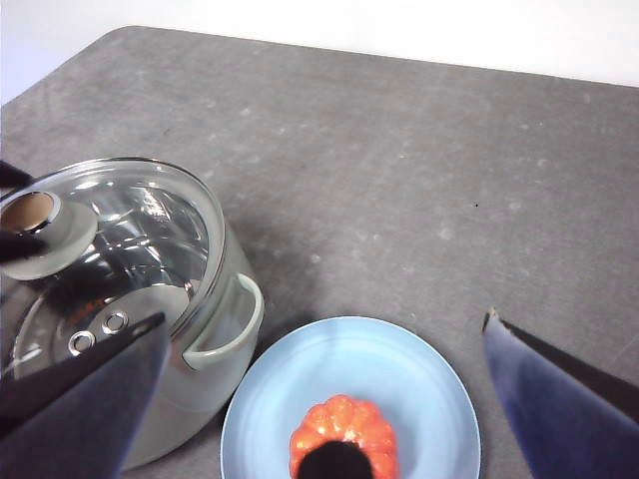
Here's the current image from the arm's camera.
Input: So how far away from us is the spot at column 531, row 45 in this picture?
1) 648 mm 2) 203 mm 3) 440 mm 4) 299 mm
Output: 1)
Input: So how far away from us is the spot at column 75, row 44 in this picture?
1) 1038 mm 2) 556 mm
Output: 1)
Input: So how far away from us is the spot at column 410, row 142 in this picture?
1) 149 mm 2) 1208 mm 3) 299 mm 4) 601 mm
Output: 4)
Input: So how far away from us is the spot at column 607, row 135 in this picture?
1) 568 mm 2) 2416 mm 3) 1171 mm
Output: 1)
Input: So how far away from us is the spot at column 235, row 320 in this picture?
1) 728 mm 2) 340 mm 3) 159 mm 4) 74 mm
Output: 2)
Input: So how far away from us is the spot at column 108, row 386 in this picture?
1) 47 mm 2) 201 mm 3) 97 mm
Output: 3)
